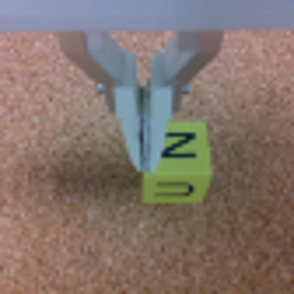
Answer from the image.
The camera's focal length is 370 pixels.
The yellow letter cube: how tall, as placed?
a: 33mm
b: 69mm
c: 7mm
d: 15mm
a: 33mm
